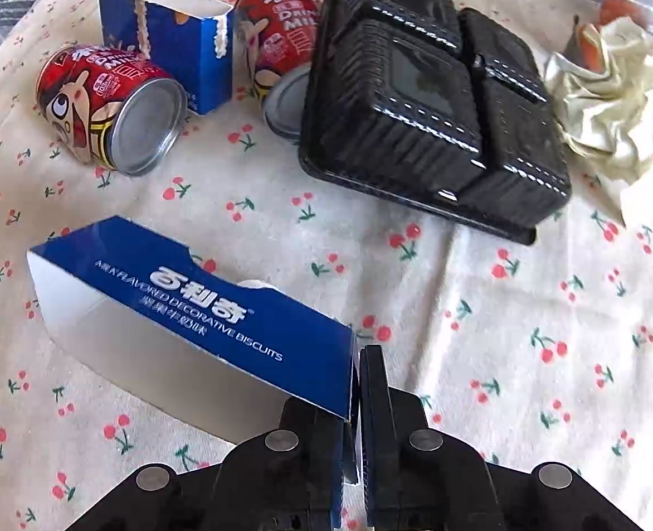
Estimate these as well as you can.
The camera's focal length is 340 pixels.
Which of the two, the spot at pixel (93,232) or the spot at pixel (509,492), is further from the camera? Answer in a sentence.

Of the spot at pixel (93,232) and the spot at pixel (509,492), the camera is farther from the spot at pixel (93,232).

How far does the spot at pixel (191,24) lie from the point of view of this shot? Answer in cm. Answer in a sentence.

Measured from the camera, the spot at pixel (191,24) is 15.7 cm away.

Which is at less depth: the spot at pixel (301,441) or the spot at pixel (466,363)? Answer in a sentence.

Looking at the spot at pixel (301,441) and the spot at pixel (466,363), what sits nearer the lens is the spot at pixel (301,441).

